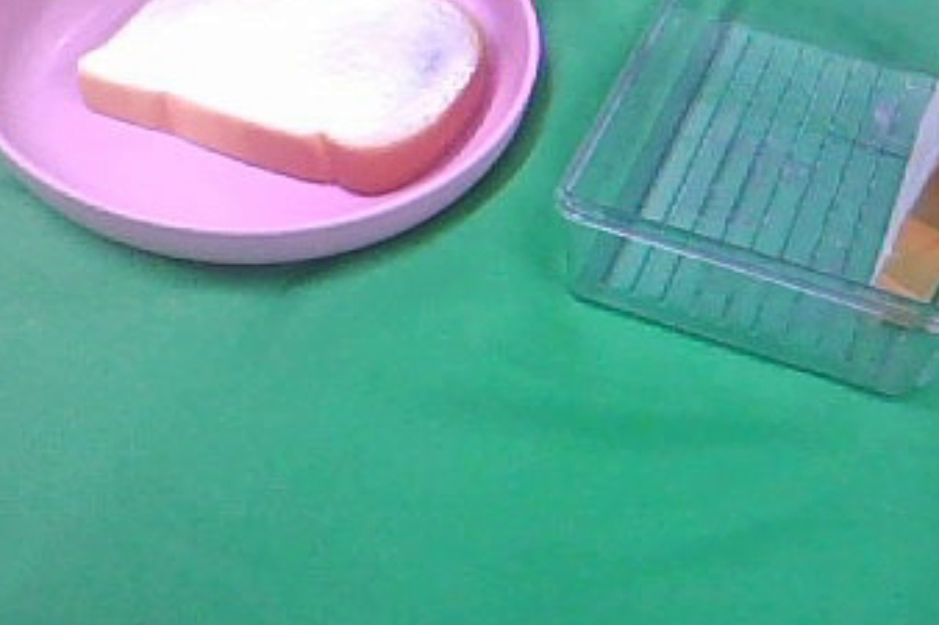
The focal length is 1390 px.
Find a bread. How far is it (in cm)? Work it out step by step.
Location: (295, 59)
Edges: (145, 6), (473, 119)
Apparent size = sqrt((473 - 145)^2 + (119 - 6)^2) = 347 px
True size: about 13.1 cm
Distance from the camera = focal length * true size / apparent size = 1390 * 13.1 / 347 = 52.5 cm
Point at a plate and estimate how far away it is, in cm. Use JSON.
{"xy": [148, 190], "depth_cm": 48.8}
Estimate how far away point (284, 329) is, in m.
0.454
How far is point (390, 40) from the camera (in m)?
0.507
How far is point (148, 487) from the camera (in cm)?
41.2
